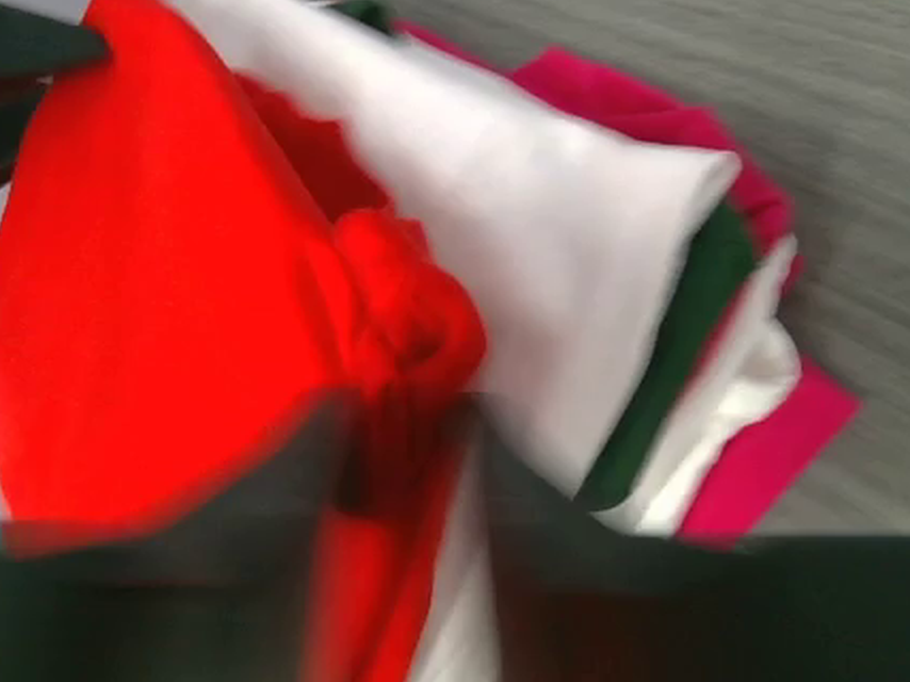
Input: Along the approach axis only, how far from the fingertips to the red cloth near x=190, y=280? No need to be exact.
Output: 6 centimeters
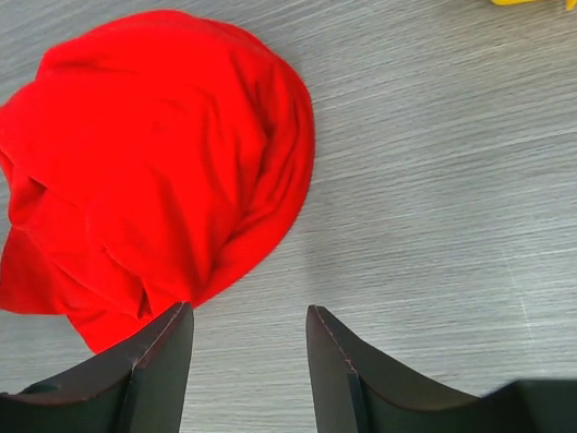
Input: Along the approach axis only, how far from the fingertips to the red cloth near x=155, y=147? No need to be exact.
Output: 13 centimeters
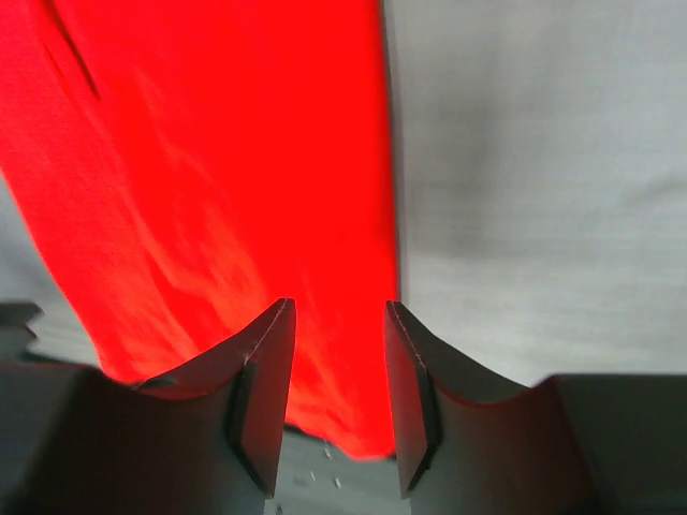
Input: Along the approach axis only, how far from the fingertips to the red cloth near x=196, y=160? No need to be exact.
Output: 7 centimeters
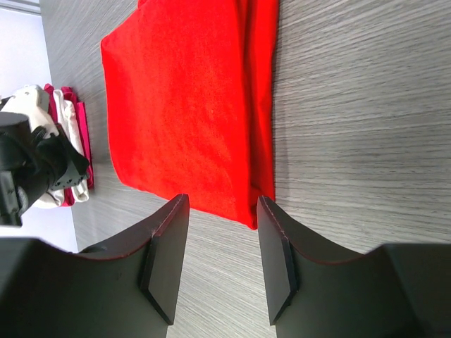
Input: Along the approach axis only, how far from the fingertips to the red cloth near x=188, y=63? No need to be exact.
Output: 12 centimeters
